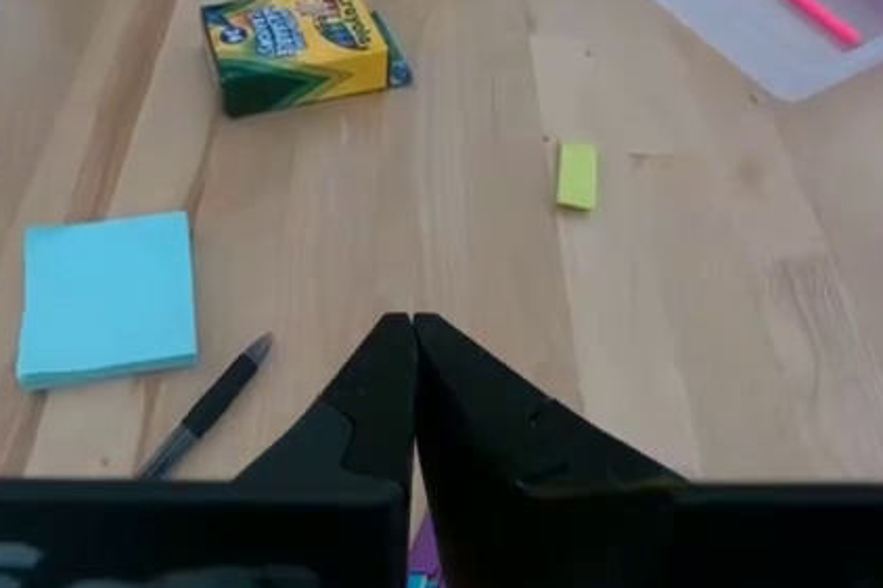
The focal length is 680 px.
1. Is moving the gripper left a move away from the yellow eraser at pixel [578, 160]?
Yes
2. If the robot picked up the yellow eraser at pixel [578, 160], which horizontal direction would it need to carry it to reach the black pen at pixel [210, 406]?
left
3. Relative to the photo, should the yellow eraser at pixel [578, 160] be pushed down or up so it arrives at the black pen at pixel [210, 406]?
down
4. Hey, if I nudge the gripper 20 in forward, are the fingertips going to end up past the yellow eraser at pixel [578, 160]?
Yes
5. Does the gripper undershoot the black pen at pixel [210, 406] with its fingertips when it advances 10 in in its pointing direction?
No
